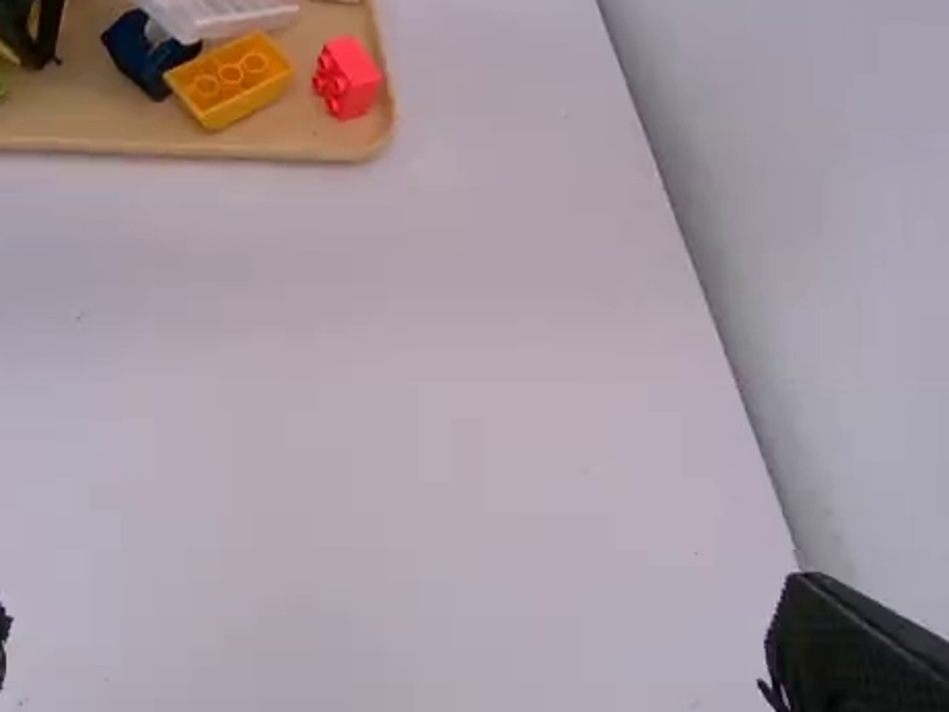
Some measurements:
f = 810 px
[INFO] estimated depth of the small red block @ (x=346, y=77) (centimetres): 43.8
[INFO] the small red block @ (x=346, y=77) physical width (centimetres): 3.8
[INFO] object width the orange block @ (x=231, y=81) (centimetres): 4.0
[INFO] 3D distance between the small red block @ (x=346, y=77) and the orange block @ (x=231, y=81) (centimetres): 6.2
